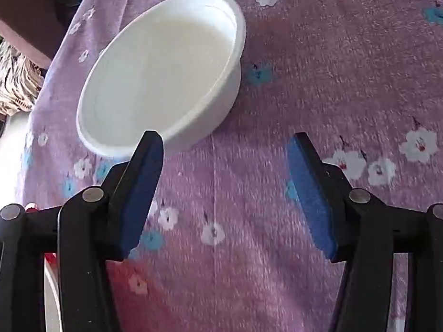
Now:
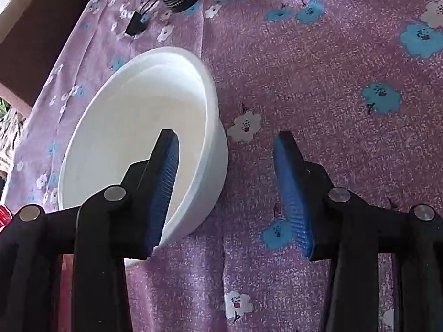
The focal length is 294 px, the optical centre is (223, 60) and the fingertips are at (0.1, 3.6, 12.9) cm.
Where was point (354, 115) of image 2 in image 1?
out of view
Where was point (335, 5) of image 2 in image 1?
out of view
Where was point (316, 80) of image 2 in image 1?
out of view
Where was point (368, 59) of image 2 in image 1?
out of view
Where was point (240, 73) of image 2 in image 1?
[405, 77]
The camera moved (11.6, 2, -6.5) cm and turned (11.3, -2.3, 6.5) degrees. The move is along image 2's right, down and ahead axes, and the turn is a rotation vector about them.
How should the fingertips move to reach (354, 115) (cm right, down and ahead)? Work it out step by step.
Match in image 1: out of view, so can't triangulate
Depth by eye ~ 15.0 cm
Right of the camera ~ 7.3 cm
Down from the camera ~ 3.0 cm
Offset = (right, down, depth) - fingertips = (7.3, 3.0, 15.0) - (0.1, 3.6, 12.9) = (7.2, -0.6, 2.1) cm
Between the fingers? no
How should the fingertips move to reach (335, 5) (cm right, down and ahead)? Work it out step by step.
Match in image 1: out of view, so can't triangulate
Depth by eye ~ 19.5 cm
Right of the camera ~ 7.9 cm
Down from the camera ~ -4.0 cm
Offset = (right, down, depth) - fingertips = (7.9, -4.0, 19.5) - (0.1, 3.6, 12.9) = (7.8, -7.6, 6.6) cm
Between the fingers? no
